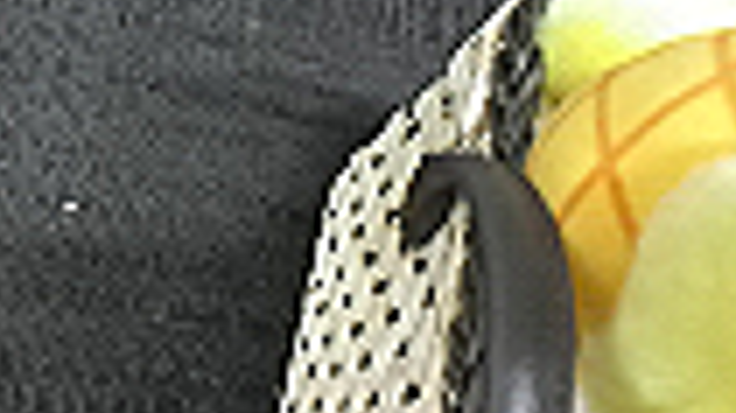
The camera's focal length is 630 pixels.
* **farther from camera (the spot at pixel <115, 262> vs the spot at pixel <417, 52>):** the spot at pixel <417, 52>
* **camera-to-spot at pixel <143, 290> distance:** 0.290 m
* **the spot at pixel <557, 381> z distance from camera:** 0.107 m
